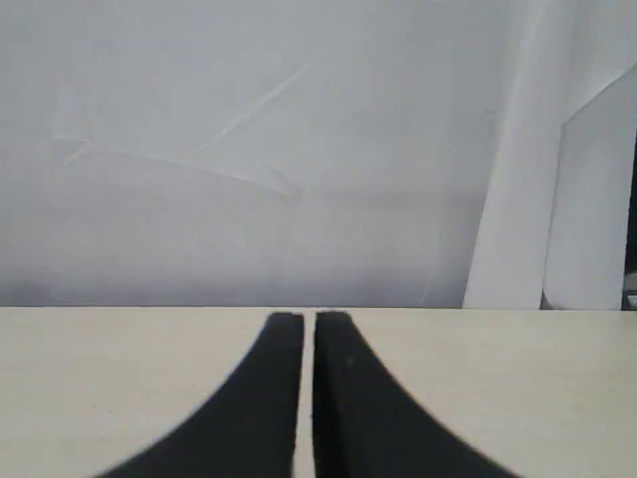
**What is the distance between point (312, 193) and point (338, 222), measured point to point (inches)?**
Around 1.8 in, point to point.

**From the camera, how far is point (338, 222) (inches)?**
I'd estimate 27.3 in.

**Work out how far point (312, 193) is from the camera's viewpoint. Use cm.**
I'd say 68.3 cm.

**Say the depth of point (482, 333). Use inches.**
It's roughly 24.4 in from the lens.

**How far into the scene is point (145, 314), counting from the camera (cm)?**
I'd estimate 65.1 cm.

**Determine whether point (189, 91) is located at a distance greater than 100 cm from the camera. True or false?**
false

